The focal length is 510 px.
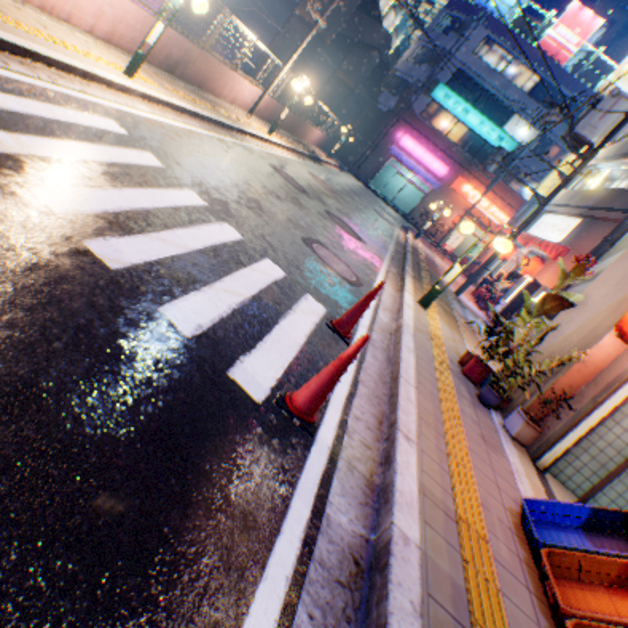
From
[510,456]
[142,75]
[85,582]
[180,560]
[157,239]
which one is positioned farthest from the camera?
[142,75]

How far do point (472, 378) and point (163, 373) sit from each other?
20.6 ft

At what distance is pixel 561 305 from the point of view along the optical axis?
8.08m

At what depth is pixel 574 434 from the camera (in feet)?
23.1

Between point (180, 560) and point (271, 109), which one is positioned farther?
point (271, 109)

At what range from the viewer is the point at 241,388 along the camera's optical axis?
3.88m

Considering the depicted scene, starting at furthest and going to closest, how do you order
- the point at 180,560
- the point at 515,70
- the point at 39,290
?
the point at 515,70 → the point at 39,290 → the point at 180,560

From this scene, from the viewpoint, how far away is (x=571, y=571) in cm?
447

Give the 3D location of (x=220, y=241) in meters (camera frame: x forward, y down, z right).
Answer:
(6.07, -0.90, -1.15)

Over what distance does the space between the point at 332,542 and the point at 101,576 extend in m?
1.55

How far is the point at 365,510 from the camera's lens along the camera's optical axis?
380 centimetres

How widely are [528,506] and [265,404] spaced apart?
2.84m

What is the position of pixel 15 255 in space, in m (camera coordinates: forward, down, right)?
(3.11, -0.38, -1.92)

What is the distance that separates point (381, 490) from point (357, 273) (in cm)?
667

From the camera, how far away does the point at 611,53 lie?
256 ft

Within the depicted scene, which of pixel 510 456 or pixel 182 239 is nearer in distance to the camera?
pixel 182 239

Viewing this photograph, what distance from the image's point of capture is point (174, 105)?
10090 mm

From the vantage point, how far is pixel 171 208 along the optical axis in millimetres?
5760

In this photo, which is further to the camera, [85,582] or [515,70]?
[515,70]

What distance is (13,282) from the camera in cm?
292

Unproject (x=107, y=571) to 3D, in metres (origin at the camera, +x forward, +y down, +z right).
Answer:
(2.12, 1.01, -0.83)

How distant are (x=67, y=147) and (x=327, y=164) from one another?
26729 millimetres

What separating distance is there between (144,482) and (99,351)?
875mm
